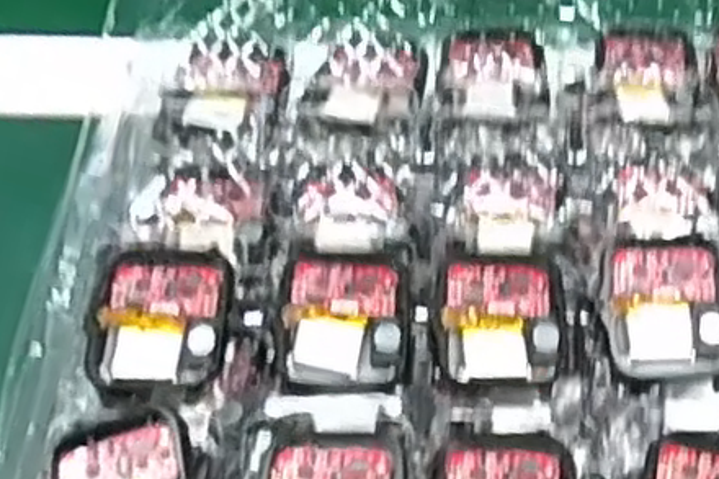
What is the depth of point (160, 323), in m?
0.292
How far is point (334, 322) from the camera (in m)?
0.295
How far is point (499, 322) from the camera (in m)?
0.298
